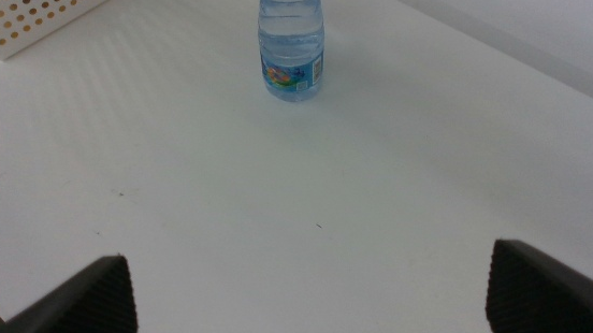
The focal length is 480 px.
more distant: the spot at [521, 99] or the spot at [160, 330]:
The spot at [521, 99]
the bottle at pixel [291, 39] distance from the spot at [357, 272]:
9 in
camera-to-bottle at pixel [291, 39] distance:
18 in
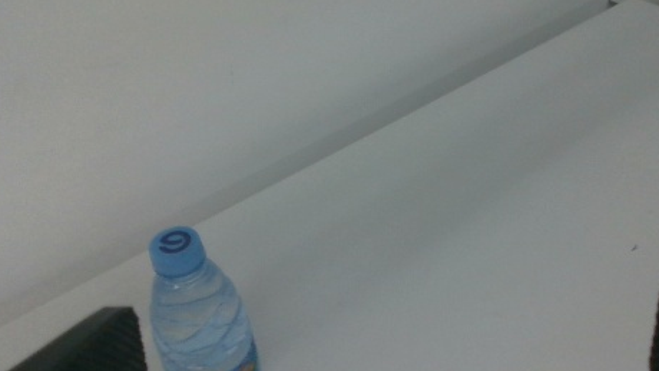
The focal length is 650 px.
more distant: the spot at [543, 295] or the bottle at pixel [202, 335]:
The spot at [543, 295]
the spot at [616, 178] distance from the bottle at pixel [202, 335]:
18 in
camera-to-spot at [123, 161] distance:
25 in
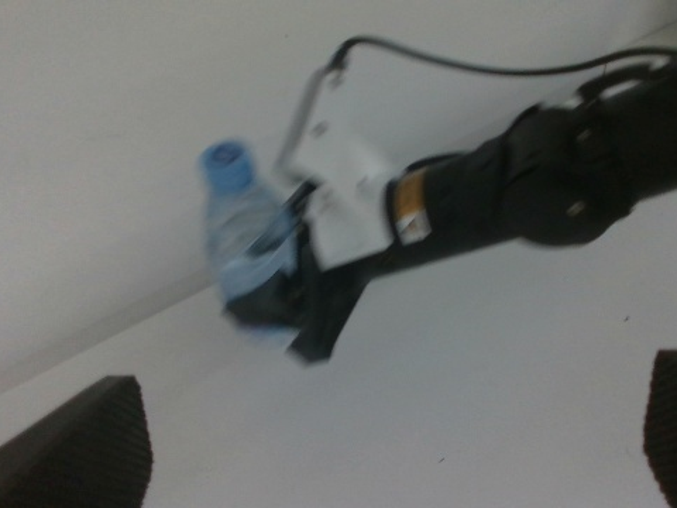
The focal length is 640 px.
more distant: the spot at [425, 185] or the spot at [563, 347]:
The spot at [563, 347]
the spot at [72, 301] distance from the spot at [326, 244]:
14 in
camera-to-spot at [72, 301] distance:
26 in
